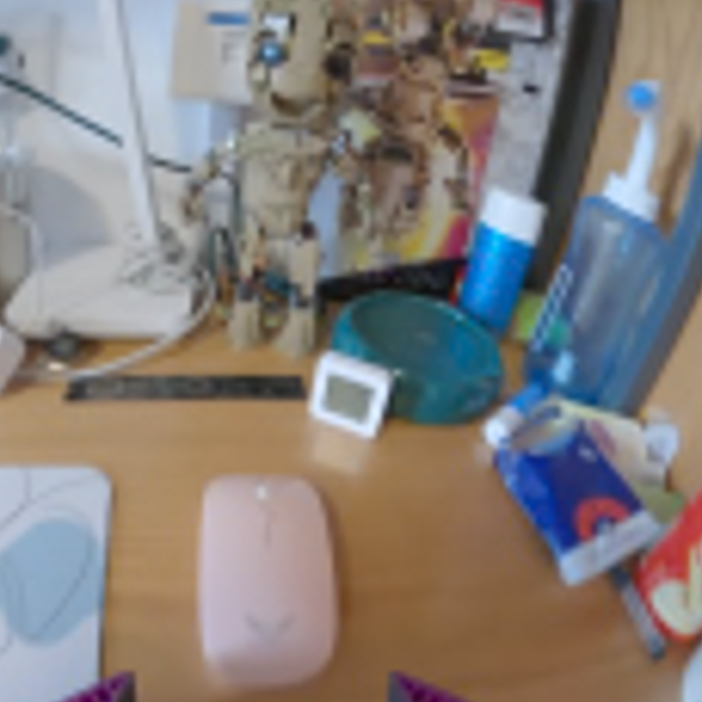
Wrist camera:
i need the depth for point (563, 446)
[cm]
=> 32.7
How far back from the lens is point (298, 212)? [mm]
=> 353
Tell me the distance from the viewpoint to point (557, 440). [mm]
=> 331
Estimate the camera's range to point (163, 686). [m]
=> 0.179
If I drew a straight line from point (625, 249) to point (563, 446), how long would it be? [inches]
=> 5.7
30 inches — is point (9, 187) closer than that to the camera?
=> yep
